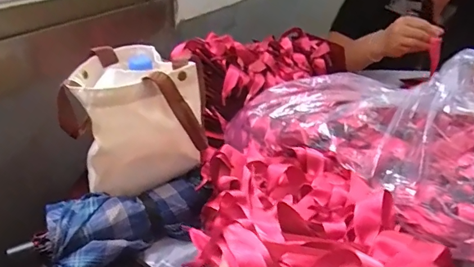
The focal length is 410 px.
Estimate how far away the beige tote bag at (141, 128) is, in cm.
56.3
